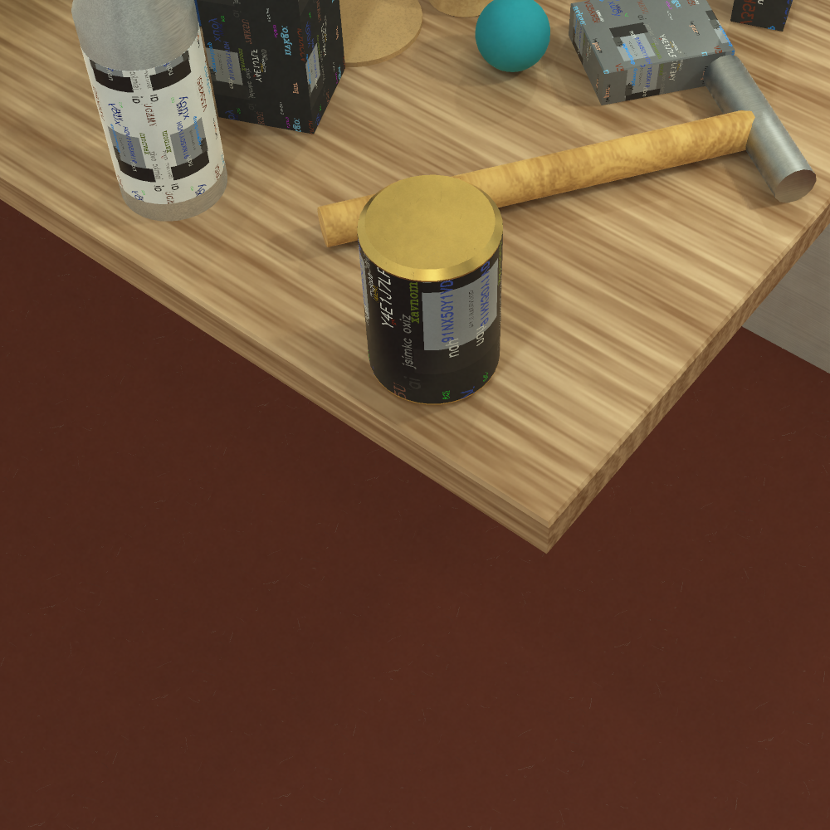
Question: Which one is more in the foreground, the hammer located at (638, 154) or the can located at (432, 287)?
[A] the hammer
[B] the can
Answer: [B]

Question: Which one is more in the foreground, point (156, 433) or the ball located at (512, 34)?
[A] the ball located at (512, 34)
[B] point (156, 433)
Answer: [A]

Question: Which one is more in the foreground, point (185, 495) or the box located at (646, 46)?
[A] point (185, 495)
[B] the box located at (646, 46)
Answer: [B]

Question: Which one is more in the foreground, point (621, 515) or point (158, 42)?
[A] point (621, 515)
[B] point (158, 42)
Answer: [B]

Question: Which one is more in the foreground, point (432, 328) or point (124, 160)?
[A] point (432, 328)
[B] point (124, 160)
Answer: [A]

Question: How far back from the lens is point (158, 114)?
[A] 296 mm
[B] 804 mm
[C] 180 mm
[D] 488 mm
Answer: [B]

